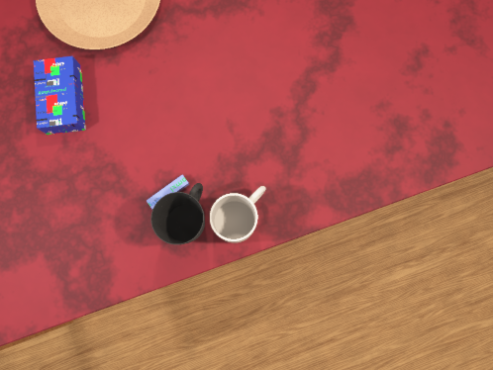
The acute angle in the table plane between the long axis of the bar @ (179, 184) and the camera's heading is 49 degrees.
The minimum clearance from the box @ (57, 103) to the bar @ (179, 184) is 7.0 inches.
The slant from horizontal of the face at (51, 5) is 29 degrees.
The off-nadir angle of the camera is 9 degrees.
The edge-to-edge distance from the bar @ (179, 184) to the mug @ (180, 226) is 0.8 inches.
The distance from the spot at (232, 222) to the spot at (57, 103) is 14.5 inches.
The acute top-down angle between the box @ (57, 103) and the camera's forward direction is 11 degrees.
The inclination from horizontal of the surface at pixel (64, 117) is 0 degrees.
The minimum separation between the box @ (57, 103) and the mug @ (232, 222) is 11.0 inches.
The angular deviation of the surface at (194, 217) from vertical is 89 degrees.
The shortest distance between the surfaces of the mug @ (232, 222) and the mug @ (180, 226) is 0.3 inches.
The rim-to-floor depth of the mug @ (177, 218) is 3.9 inches.
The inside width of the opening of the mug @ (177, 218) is 3.1 inches.
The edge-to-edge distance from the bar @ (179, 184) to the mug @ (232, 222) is 2.6 inches.
